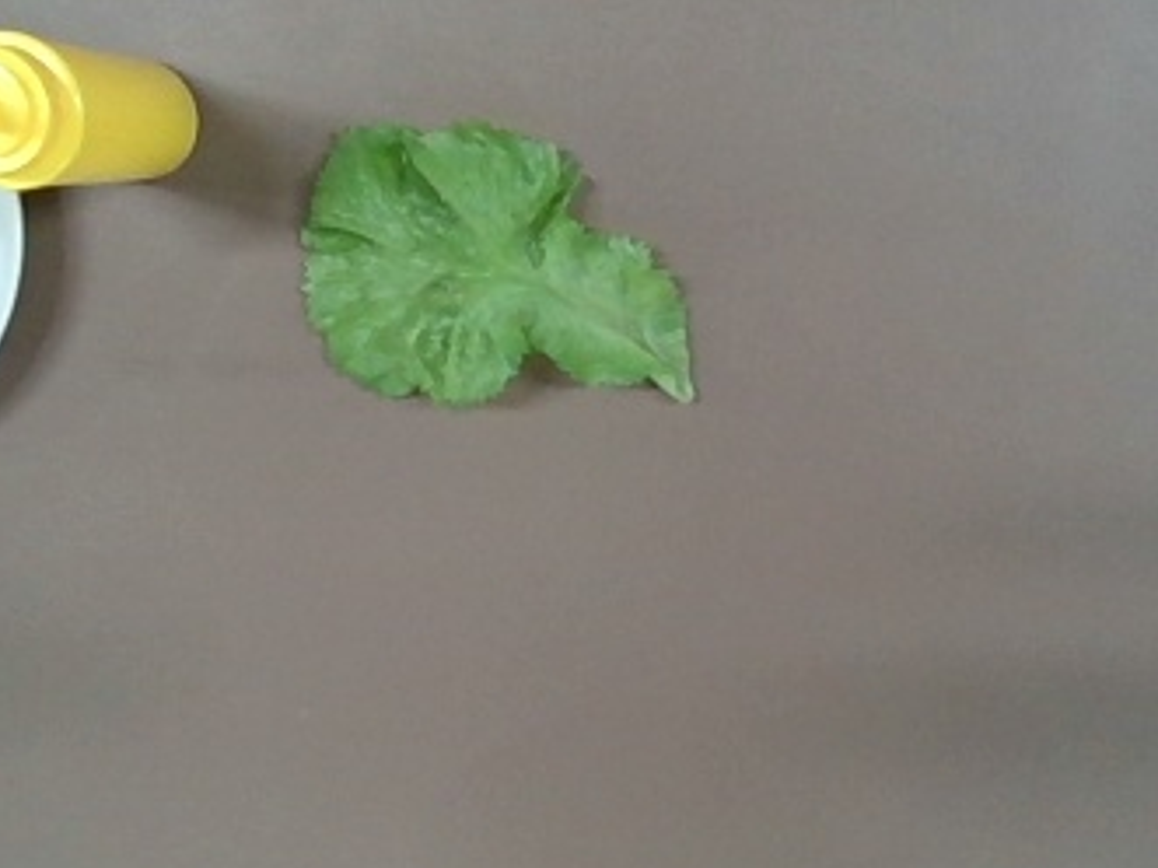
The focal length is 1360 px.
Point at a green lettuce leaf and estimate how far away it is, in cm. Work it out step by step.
Pixel: (456, 264)
Endpoints: (305, 267), (655, 261)
Size in pixels = sqrt((655 - 305)**2 + (267 - 261)**2) = 350 px
Physical size ~ 14.2 cm
Depth = focal length * physical size / size in pixels = 1360 * 14.2 / 350 = 55.2 cm
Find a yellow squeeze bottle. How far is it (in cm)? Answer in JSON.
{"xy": [29, 113], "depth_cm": 40.1}
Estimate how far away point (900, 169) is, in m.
0.54
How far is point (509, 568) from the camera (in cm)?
58.4
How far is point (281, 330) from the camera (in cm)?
56.5
